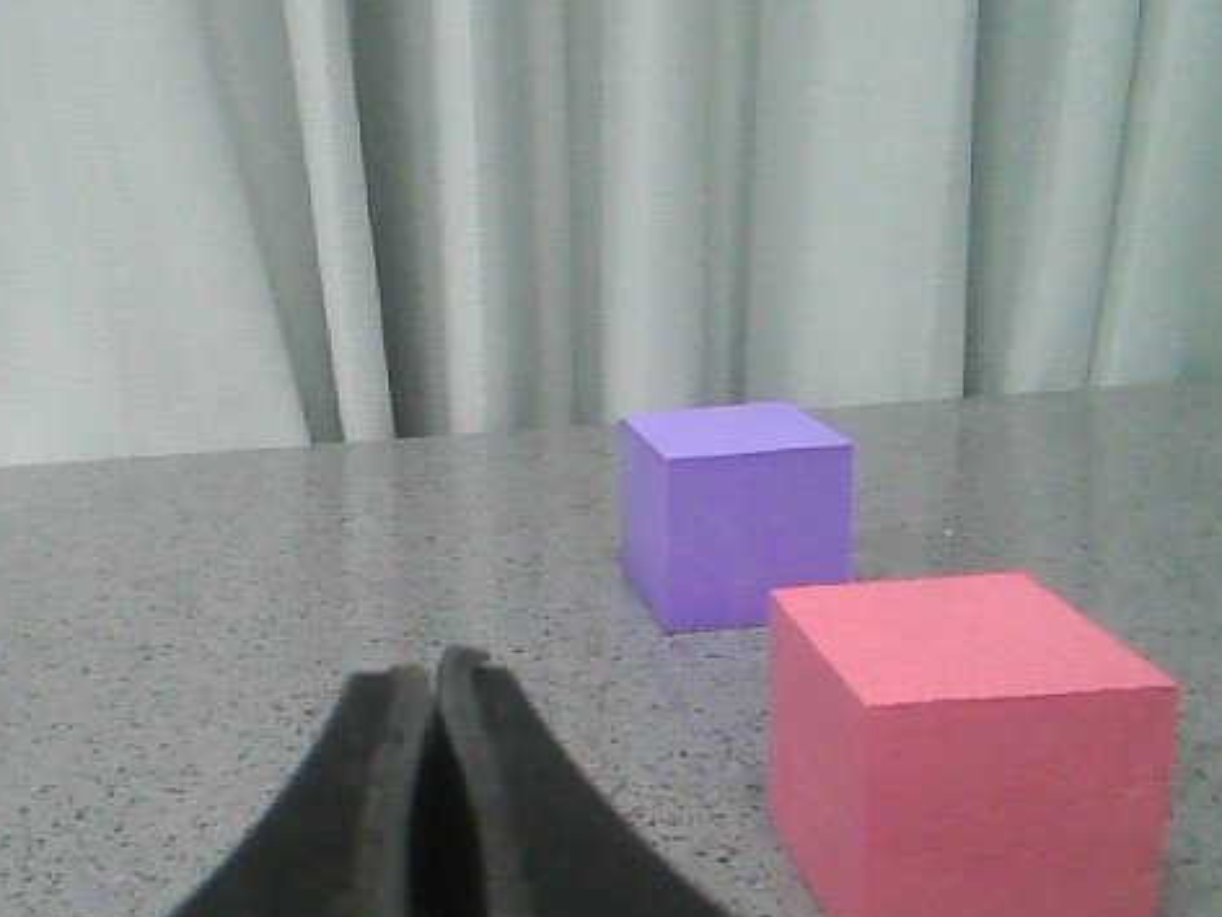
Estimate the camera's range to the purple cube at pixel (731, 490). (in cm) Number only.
40.4

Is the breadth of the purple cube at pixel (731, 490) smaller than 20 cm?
Yes.

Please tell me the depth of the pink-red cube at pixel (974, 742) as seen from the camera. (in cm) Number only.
24.2

